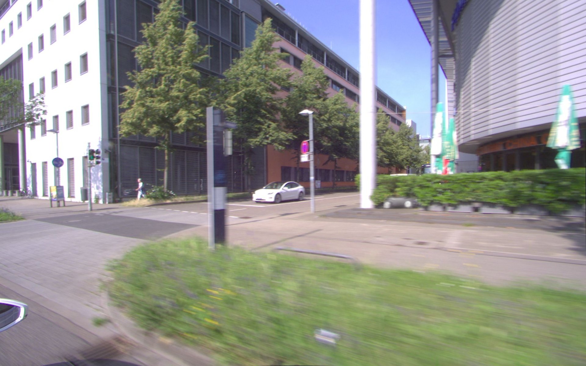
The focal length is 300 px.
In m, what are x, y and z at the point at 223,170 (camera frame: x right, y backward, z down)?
(-1.35, -5.84, -0.34)

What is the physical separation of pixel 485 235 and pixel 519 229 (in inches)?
74.8

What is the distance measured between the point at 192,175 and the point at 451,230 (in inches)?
874

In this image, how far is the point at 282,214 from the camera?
44.5ft

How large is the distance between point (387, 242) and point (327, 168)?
40180 mm

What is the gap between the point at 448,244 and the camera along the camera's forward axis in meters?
6.48

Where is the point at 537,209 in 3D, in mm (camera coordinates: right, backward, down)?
(7269, -8944, 616)

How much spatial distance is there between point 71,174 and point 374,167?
2355cm

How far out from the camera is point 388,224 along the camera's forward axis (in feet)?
31.8

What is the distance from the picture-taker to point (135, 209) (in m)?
16.4

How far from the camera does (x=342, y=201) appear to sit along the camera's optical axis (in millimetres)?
21855

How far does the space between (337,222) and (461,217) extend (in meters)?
4.00

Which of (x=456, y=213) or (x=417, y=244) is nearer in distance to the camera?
(x=417, y=244)

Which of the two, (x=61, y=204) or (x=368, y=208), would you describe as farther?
(x=61, y=204)

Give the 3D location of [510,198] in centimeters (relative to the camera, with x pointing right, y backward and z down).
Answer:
(657, -907, 28)

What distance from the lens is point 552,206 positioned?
8.57 m

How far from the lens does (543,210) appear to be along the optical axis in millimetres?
8865

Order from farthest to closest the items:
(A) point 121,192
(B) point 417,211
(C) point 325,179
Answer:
(C) point 325,179, (A) point 121,192, (B) point 417,211

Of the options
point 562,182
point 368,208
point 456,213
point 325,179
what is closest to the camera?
point 562,182

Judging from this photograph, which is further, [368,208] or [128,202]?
[128,202]

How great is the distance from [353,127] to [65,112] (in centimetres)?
3043

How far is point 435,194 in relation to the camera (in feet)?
33.3

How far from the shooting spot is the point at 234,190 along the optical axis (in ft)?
99.5
